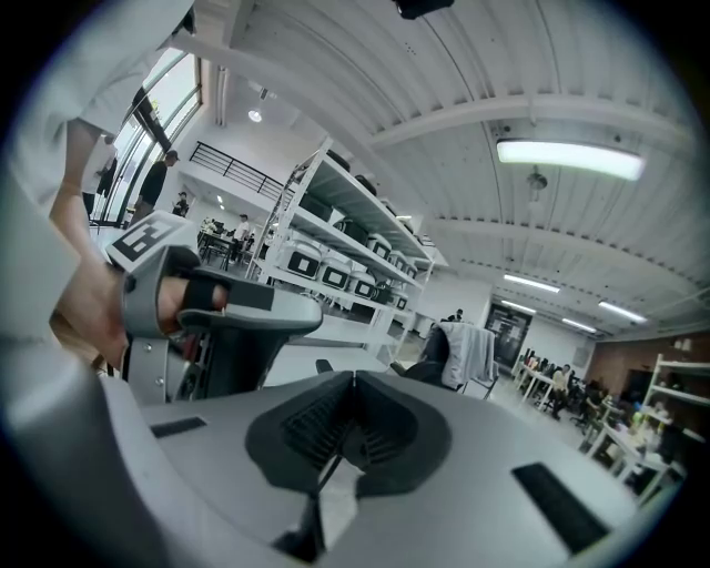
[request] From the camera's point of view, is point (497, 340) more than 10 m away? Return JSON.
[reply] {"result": false}
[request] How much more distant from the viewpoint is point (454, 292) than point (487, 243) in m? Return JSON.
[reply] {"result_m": 2.12}
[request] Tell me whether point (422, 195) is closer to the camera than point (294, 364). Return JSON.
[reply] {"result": false}
